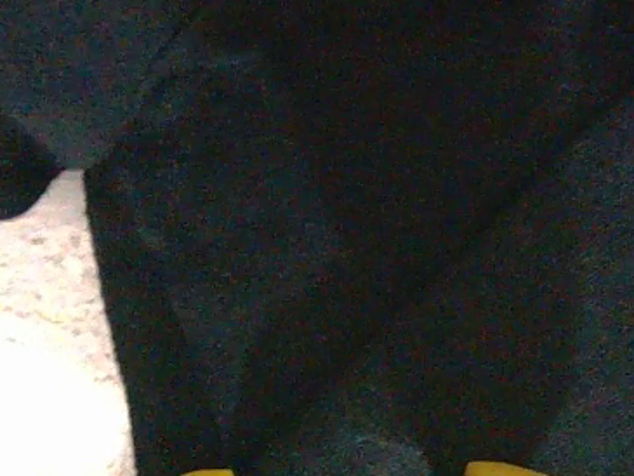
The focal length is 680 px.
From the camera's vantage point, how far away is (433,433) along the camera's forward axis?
0.09 m

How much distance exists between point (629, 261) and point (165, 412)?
2.63 inches

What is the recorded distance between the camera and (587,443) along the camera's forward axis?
0.305 feet

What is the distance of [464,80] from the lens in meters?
0.09

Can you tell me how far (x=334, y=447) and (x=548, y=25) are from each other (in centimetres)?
6.3

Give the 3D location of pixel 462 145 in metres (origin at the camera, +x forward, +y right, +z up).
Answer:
(0.087, 0.019, 0.012)

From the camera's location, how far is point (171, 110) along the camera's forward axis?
8.9 cm

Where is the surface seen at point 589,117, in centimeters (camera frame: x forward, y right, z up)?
(8.6, 3.5, 1.6)

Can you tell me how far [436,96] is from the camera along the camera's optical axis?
8.7 cm

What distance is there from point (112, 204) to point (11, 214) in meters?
0.01

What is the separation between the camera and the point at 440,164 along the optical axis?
0.09m

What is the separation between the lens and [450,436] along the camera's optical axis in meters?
0.09

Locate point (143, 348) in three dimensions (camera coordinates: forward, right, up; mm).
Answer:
(94, -24, -15)

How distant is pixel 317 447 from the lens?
9.5cm

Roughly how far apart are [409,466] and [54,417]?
0.05 meters

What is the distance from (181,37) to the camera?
0.281 ft

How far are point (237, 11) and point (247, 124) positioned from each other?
0.01m

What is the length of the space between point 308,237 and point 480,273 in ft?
0.08
